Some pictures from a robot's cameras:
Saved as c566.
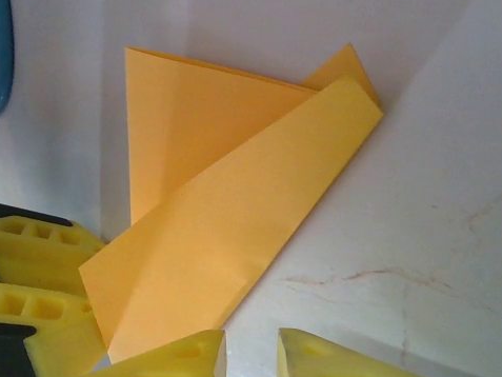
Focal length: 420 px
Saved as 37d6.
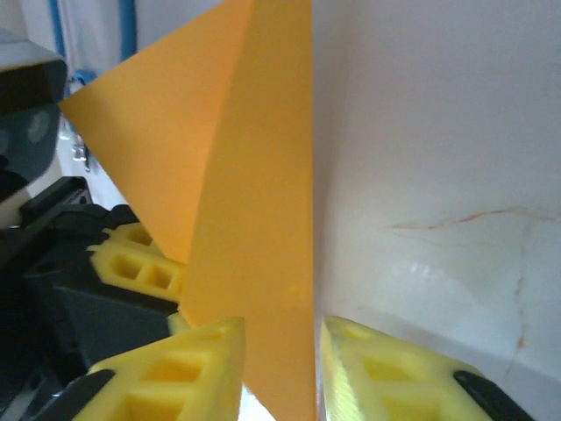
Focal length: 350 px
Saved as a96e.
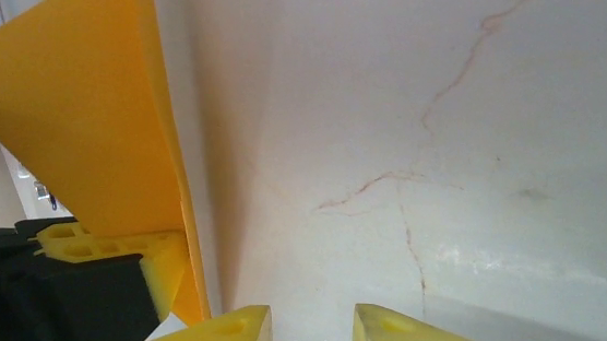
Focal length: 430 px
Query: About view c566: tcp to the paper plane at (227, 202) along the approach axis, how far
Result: 3.6 cm.
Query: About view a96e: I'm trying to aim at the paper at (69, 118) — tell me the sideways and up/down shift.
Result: The offset is 9.2 cm left and 1.8 cm up.
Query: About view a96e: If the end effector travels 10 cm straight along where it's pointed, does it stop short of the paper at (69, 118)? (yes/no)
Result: no
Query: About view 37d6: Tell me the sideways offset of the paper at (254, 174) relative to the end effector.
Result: Should be 1.0 cm left.
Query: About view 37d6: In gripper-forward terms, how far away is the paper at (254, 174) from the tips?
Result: 4.3 cm along the approach axis.
